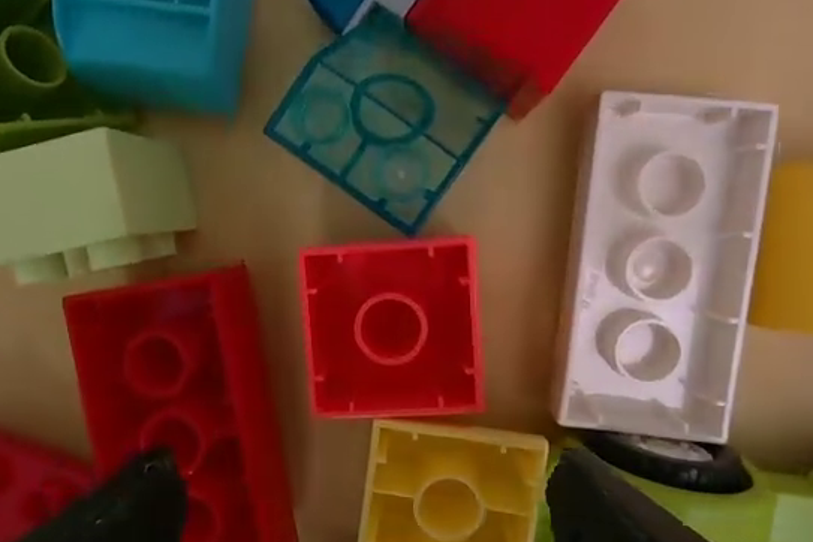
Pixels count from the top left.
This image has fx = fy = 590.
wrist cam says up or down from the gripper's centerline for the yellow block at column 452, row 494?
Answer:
down
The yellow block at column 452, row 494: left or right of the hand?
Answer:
right
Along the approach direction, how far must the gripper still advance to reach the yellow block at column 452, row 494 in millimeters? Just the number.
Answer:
12
